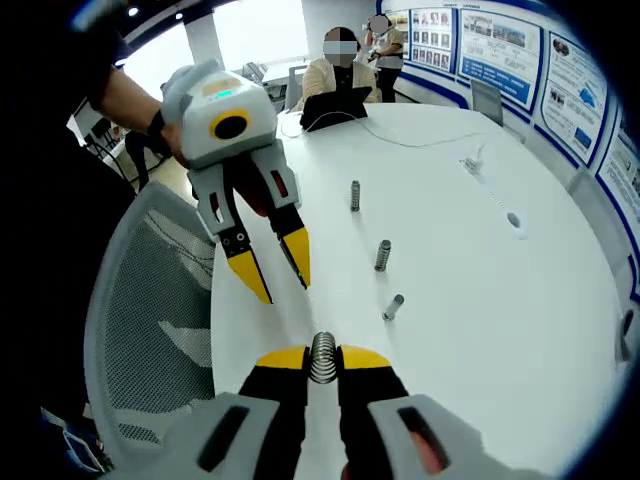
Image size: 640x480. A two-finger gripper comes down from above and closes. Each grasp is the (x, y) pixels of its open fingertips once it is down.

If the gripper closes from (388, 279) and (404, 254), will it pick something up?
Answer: No

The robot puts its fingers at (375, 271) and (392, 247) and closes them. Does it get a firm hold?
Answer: Yes

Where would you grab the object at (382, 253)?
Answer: [[367, 252], [397, 263]]

